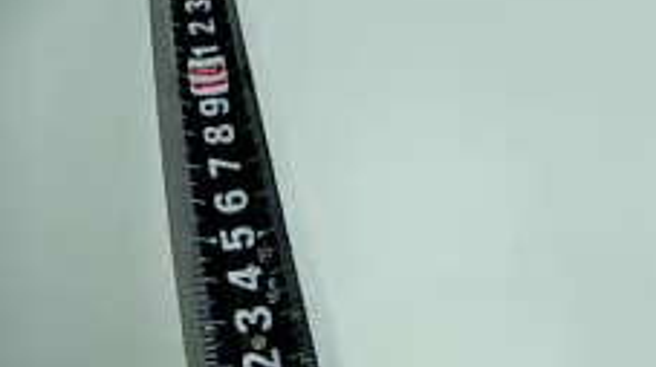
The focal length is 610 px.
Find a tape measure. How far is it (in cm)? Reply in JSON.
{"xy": [247, 313], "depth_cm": 13.3}
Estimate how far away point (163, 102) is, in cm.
18.1
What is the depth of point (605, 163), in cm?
16.6
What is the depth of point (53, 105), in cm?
18.3
